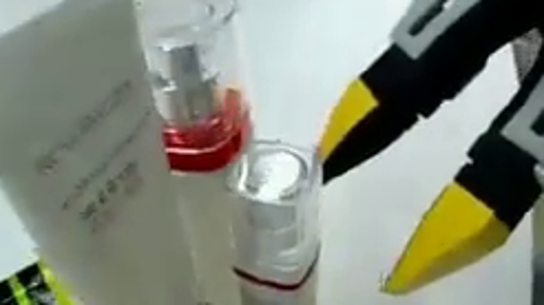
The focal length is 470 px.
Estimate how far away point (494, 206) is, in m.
0.131
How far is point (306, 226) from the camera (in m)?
0.153
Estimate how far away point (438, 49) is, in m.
0.160
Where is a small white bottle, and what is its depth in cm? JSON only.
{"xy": [275, 182], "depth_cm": 14.6}
